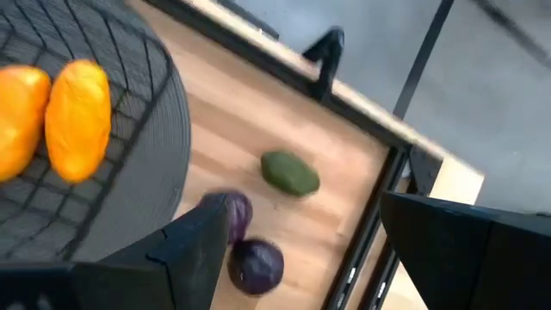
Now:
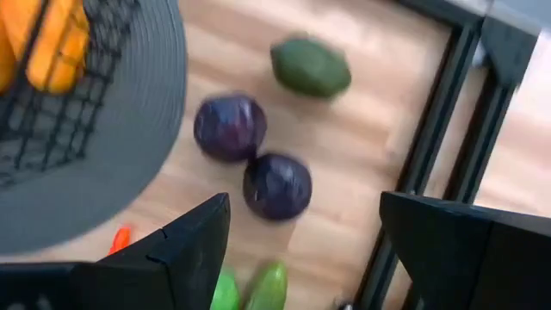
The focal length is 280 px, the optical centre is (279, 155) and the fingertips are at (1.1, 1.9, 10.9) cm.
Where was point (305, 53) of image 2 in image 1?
[288, 165]
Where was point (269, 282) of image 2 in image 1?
out of view
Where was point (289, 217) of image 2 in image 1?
[264, 291]
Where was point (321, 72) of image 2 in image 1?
[299, 181]
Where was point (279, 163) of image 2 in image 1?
[261, 248]
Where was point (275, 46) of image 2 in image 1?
[265, 154]
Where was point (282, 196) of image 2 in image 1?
[262, 277]
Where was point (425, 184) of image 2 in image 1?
[364, 259]
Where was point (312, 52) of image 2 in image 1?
[293, 164]
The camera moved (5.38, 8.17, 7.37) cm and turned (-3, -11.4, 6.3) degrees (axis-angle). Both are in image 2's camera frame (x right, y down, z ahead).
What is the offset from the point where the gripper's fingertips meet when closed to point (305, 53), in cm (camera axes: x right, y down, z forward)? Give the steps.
In image 1: (288, 165)
Lens distortion: small
Without the rotation = (288, 165) rotated by (3, 11.4, -6.3) degrees = (345, 146)
Parallax in y = 146 - 53 = 93 px
Pixels from centre = 146 - 155 = -9 px
Depth = (focal length * move down - pixels from centre * move ahead) / parallax = (280 * 8.17 - (-9) * 7.37) / 93 = (2287.6 - (-66.33)) / 93 = 2353.93 / 93 = 25.3 cm
Right of the camera = (x - centre x) * depth / focal length = (305 - 279) * 25.3 / 280 = 2.3 cm
Down from the camera = (y - centre y) * depth / focal length = (53 - 155) * 25.3 / 280 = -9.2 cm
Offset = (right, down, depth) - fingertips = (2.3, -9.2, 25.3) - (1.1, 1.9, 10.9) = (1.2, -11.1, 14.4) cm
Between the fingers? no
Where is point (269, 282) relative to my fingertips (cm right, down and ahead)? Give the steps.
In image 1: out of view, so can't triangulate
Depth by eye ≈ 26.4 cm
Right of the camera = (x - centre x) * depth / focal length = (269 - 279) * 26.4 / 280 = -0.9 cm
Down from the camera = (y - centre y) * depth / focal length = (282 - 155) * 26.4 / 280 = 12.0 cm
Offset = (right, down, depth) - fingertips = (-0.9, 12.0, 26.4) - (1.1, 1.9, 10.9) = (-2.0, 10.1, 15.5) cm
Between the fingers? no
